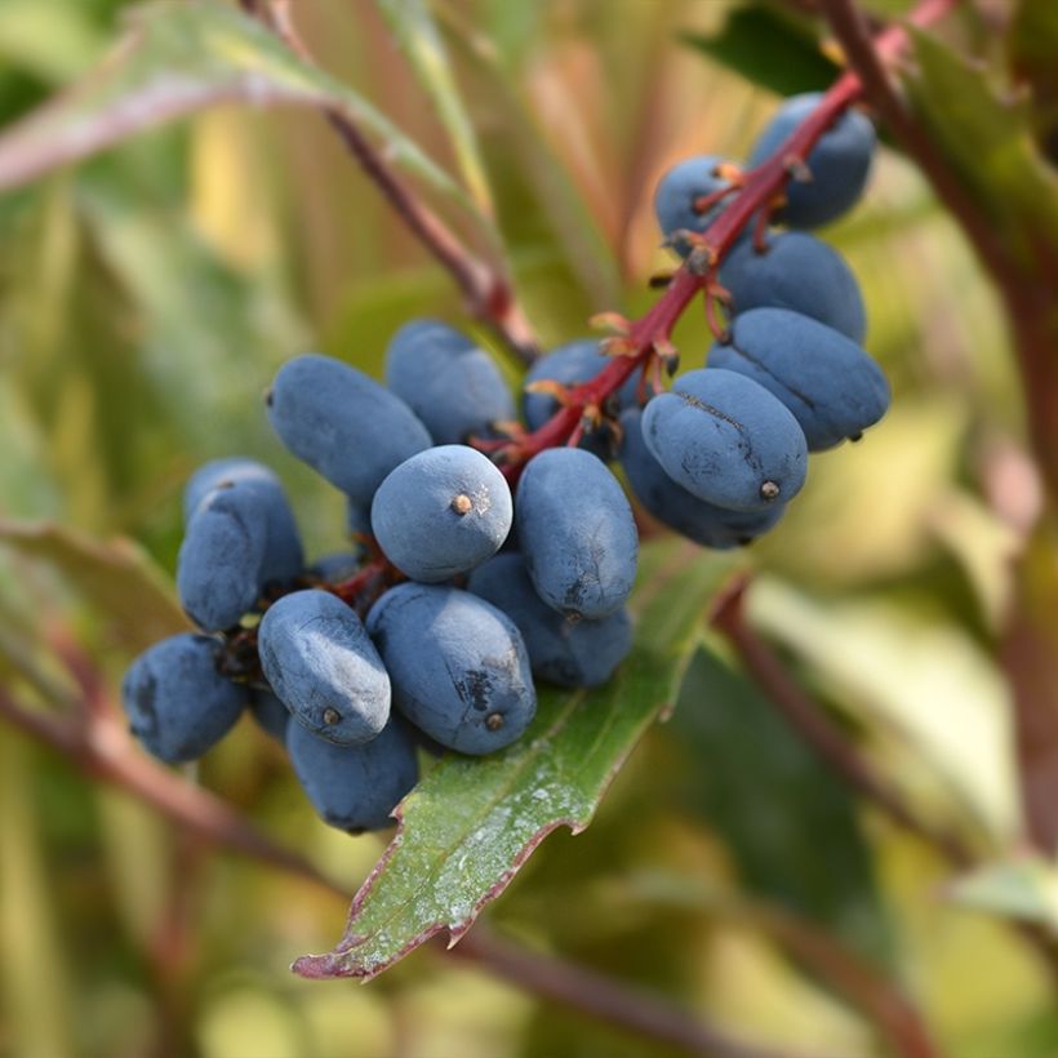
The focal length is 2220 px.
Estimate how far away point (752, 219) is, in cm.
16.6
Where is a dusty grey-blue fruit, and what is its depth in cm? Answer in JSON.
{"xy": [807, 373], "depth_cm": 15.4}
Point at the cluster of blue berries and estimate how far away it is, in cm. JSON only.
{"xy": [484, 537], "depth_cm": 14.8}
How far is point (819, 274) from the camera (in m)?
0.161
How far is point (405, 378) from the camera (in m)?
0.165
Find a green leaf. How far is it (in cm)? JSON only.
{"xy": [523, 783], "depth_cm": 15.4}
